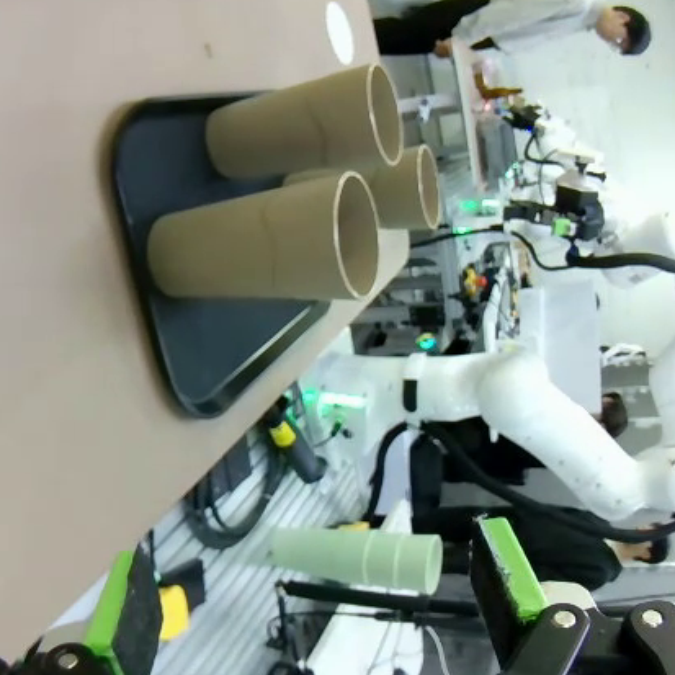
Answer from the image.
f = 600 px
Which direction, right or left, would a robot push the cup to get it to the black tray at pixel x=214, y=344?

left

Toward the black tray at pixel x=214, y=344, does the cup need to move up or down in the image?

down

